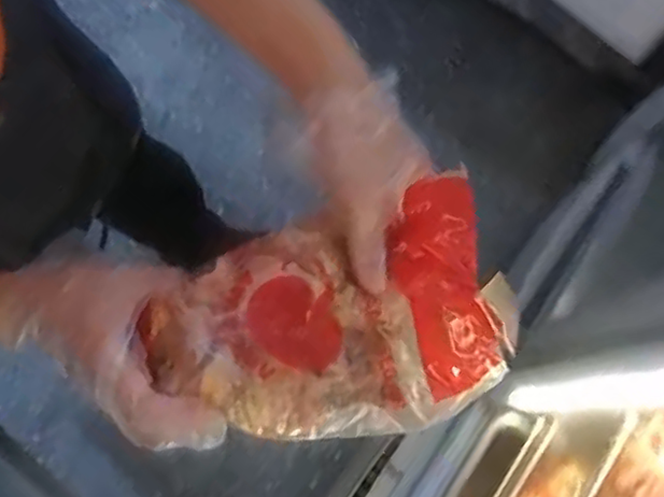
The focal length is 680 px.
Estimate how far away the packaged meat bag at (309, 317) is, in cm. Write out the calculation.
Opposite edges: (172, 393), (499, 276)
Actual size ≈ 22.1 cm
Apparent size = √((499 - 172)² + (393 - 276)²) = 347 px
Distance from the camera = focal length × actual size / apparent size = 680 × 22.1 / 347 = 43.3 cm
